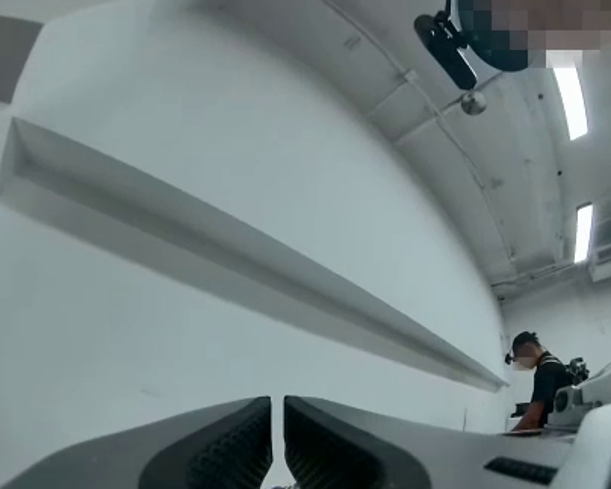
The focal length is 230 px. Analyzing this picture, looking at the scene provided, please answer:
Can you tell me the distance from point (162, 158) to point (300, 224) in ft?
1.37

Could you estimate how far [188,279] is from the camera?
1.835ft

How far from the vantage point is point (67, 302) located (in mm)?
340

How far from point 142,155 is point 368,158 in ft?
4.09

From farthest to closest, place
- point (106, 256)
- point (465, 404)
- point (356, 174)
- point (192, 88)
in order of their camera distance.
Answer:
point (465, 404) → point (356, 174) → point (192, 88) → point (106, 256)

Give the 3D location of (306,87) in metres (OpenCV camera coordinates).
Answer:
(0.025, -0.962, 1.306)

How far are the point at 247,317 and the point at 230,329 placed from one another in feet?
0.21

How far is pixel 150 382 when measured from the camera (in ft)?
1.27

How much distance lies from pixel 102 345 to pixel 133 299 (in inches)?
5.29

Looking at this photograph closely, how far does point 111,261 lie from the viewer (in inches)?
17.49

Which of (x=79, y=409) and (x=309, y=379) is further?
(x=309, y=379)

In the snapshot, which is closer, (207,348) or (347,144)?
(207,348)

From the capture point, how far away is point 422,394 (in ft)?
3.62

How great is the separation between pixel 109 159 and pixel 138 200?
0.13 meters

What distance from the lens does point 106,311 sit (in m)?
0.39

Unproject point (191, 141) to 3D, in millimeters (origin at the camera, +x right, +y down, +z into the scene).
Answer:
(-300, -291, 567)

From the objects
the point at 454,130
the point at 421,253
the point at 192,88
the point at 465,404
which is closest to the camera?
the point at 192,88

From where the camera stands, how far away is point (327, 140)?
111.8cm

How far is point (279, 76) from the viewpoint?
114.1cm

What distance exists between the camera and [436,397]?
1204 mm

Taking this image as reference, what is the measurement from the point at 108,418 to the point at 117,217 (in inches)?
19.68

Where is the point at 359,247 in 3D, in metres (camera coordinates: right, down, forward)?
(0.205, 0.009, 0.879)

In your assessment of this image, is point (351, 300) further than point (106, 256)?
Yes
